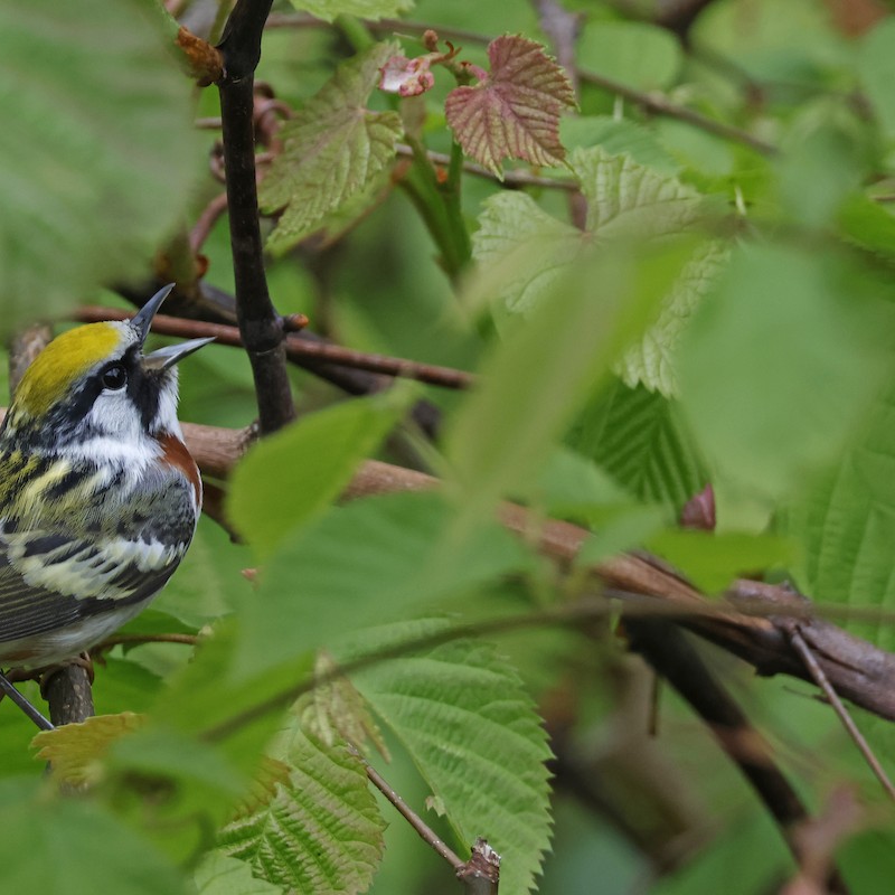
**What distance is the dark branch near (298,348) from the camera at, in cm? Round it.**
35cm or so.

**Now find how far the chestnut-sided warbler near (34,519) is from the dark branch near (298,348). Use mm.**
Approximately 79mm.

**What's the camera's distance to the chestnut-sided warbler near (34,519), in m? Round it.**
About 0.40m from the camera.

